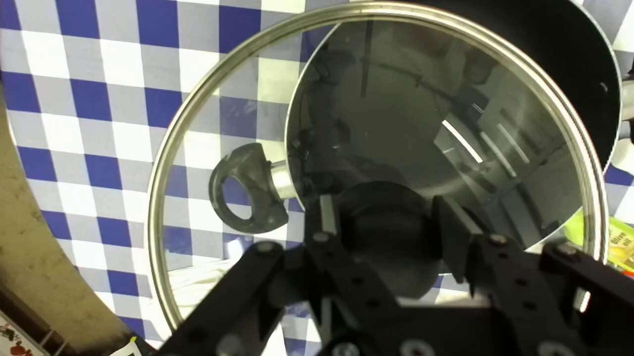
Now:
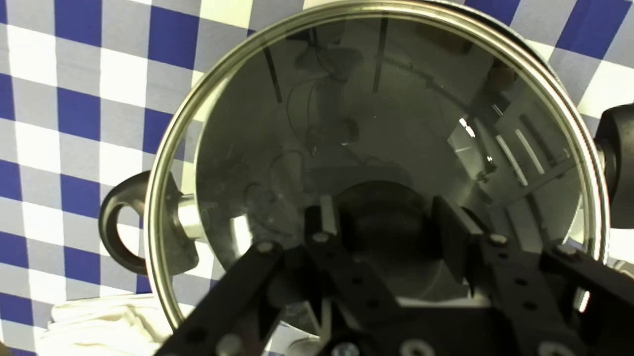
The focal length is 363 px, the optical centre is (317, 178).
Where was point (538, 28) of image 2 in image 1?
out of view
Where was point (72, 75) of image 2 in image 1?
[157, 76]
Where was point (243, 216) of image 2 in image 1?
hidden
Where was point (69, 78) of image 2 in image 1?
[155, 79]
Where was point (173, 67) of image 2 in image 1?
hidden
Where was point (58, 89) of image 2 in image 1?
[146, 89]
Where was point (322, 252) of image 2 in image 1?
on the gripper
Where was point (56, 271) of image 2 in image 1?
hidden
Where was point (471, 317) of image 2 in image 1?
on the gripper
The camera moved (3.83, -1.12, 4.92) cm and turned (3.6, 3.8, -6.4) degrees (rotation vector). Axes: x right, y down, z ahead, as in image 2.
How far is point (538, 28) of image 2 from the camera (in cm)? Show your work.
In image 1: out of view, so can't triangulate
Depth: about 29.2 cm
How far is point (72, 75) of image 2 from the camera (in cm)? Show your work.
In image 1: (157, 76)
Lens distortion: small
Corrected for the turn = (157, 76) rotated by (-3.6, -3.8, 6.4) degrees = (142, 79)
Shift in x = 142 - 72 = 70 px
Pixels from centre = 142 - 317 = -175 px
Depth = (focal length * move right - pixels from centre * move ahead) / shift = (363 * 3.83 - (-175) * 4.92) / 70 = (1390.29 - (-861)) / 70 = 2251.29 / 70 = 32.2 cm
